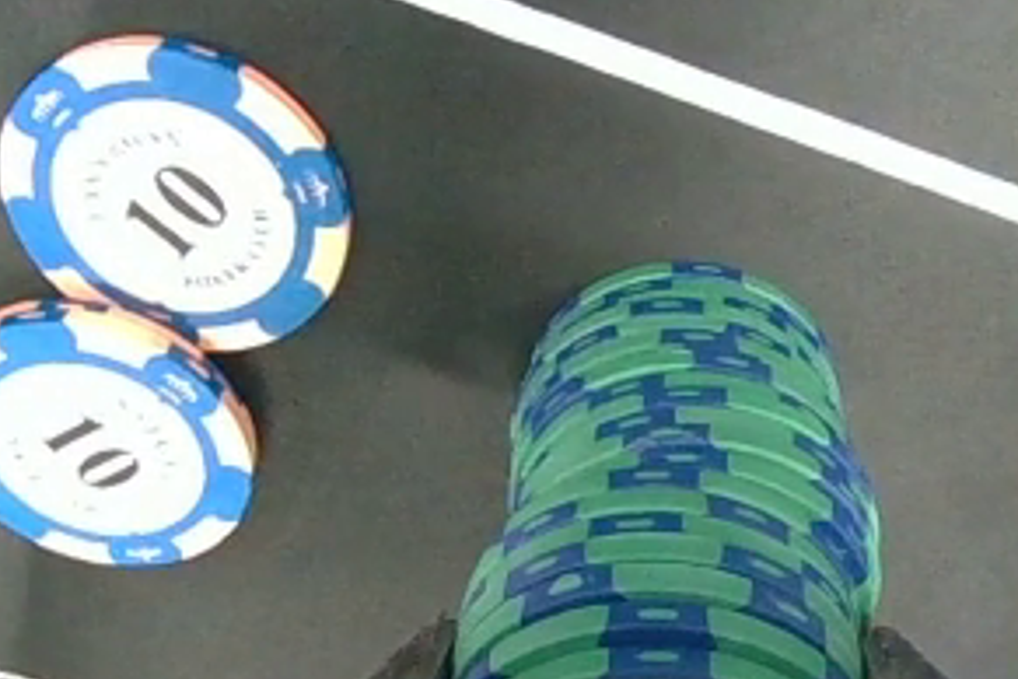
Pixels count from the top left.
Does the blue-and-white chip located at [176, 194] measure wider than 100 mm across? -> no
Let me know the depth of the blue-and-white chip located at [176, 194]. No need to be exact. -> 6 in
